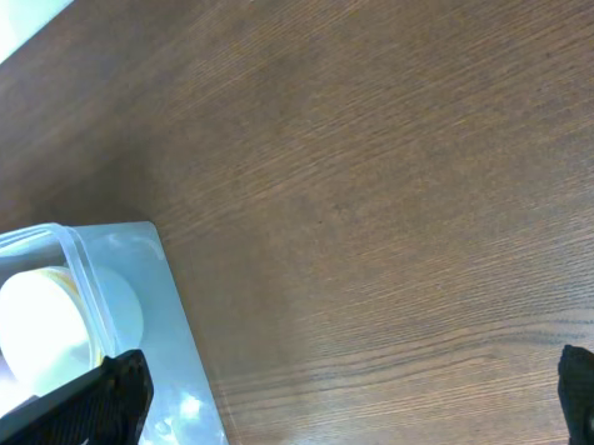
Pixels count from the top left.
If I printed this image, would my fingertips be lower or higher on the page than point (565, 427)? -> higher
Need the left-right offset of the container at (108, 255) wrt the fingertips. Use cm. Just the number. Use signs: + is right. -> -19.3
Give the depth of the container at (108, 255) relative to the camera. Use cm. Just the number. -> 32.6
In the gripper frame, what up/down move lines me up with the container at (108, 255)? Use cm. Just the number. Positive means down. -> 8.8
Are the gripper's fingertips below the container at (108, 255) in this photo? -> yes
